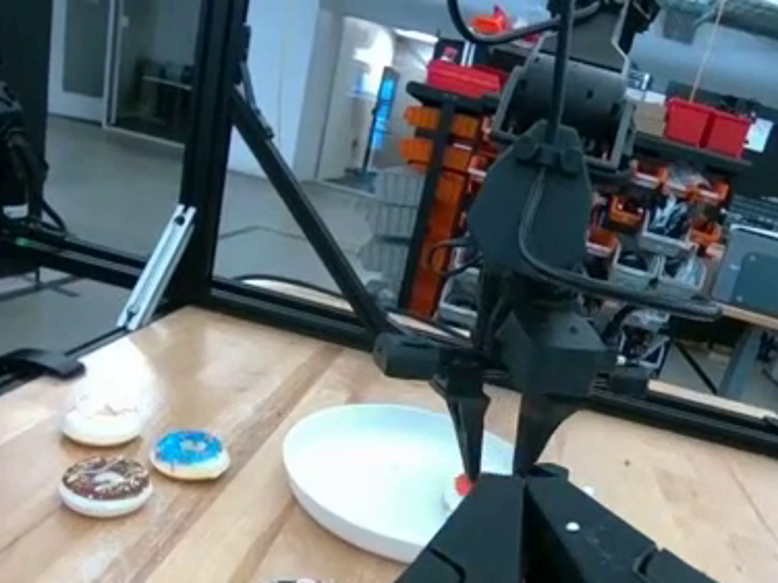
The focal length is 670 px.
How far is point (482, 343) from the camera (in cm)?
42.0
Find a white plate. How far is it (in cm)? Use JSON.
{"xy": [374, 465], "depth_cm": 48.4}
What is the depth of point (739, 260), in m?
2.10
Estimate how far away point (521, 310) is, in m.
0.38
